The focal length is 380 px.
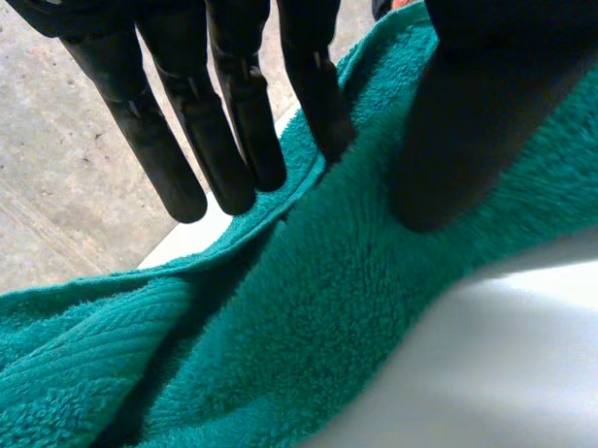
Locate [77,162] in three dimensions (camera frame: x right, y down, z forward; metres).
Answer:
(-0.300, -0.084, 0.512)

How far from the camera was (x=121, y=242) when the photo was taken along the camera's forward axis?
1.751ft

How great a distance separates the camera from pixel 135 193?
21.87 inches

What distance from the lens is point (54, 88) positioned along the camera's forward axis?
50.8 cm

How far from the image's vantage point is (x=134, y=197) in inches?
21.79

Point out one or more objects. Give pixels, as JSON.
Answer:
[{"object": "green towel", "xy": [326, 313]}]

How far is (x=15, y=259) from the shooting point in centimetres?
45.3

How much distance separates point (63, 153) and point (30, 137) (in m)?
0.04

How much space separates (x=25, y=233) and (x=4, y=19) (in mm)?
274

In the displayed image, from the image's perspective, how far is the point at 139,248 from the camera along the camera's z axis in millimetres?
547

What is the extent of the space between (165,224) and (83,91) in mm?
216

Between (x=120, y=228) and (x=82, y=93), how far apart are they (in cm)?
19.5

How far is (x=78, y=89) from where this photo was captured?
526mm

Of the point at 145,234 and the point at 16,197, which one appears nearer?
the point at 16,197

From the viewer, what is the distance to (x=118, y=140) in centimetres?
55.1

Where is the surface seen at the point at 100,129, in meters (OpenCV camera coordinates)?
(-0.281, -0.134, 0.537)

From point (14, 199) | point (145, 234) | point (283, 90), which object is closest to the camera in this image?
point (14, 199)

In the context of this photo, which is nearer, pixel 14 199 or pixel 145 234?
pixel 14 199
